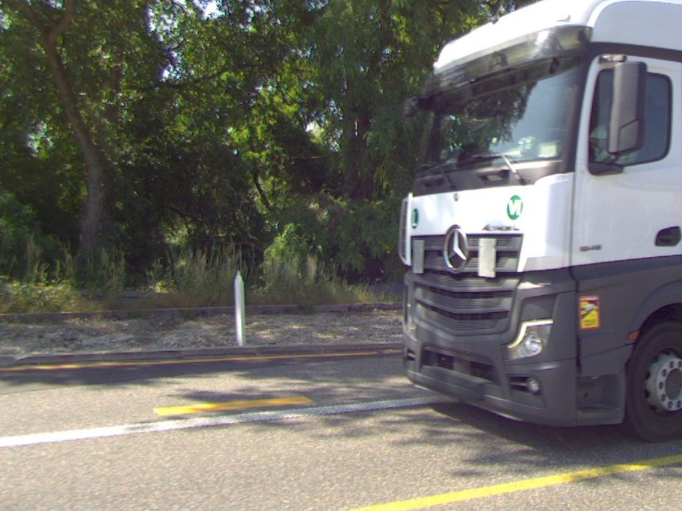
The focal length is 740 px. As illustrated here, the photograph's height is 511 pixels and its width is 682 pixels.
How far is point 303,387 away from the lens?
8074 mm

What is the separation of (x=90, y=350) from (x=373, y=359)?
3.65 m

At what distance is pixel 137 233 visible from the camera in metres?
23.2

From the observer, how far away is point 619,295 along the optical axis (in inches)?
230

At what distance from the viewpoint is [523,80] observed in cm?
729

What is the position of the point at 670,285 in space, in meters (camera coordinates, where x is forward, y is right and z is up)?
(5.77, 2.70, -0.23)

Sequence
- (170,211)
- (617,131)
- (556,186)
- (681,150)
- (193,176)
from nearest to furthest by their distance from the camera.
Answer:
(681,150), (556,186), (617,131), (193,176), (170,211)

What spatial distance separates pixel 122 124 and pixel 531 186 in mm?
16574

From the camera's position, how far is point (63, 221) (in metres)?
20.8

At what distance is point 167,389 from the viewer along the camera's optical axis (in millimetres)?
7922

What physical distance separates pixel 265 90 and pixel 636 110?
1945 cm

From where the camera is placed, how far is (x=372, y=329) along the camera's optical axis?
44.2 feet

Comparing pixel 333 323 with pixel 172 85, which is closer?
pixel 333 323

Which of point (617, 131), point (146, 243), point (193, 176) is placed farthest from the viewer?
point (193, 176)

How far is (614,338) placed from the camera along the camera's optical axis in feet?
19.8

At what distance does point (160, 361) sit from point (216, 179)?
45.8 ft

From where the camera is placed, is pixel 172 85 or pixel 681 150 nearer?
pixel 681 150

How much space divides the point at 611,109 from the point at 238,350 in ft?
19.3

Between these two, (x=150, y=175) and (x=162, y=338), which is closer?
(x=162, y=338)

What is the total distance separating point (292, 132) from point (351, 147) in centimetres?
1103

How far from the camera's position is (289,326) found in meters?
13.4

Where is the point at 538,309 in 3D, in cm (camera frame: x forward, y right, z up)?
(676, 186, -49)

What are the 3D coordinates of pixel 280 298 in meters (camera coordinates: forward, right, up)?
(15.46, -1.21, -0.86)
